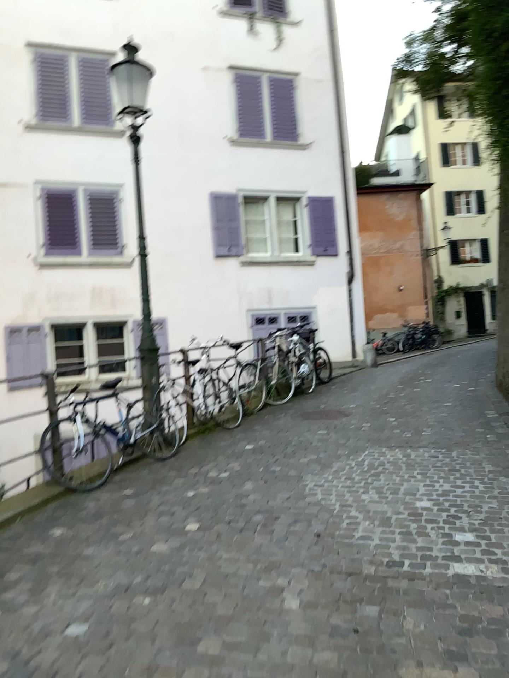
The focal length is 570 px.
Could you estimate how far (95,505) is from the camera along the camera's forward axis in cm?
407

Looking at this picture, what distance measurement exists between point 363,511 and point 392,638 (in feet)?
4.59

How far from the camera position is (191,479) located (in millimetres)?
4586

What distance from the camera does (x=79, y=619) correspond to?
2531mm

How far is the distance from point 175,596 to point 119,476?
218 centimetres

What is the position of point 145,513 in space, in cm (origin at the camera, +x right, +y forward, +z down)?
(-73, 386, 124)

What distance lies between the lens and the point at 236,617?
2488 mm

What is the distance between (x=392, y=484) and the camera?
4.15m

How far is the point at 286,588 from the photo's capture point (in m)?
2.73

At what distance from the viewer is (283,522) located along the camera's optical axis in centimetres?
358

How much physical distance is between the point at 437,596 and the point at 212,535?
1.37 metres

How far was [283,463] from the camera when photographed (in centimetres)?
486

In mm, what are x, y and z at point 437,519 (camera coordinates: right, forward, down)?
(1129, 3477, 1151)

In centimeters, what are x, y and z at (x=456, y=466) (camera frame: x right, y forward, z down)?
(160, 449, 107)

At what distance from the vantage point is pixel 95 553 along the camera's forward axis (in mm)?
3242
